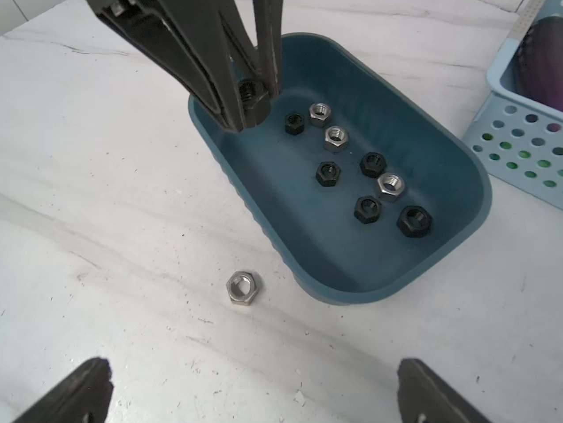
1. Going by the photo, to move the silver nut to where the storage box at [481, 196] is, would you go right or left?
[1] left
[2] right
[2] right
2. Would the fingertips move past the storage box at [481, 196] with the gripper advancing 0.09 m?
[1] Yes
[2] No
[2] No
3. In the image, should the silver nut move up or down to reach the storage box at [481, 196]?
[1] up
[2] down
[1] up
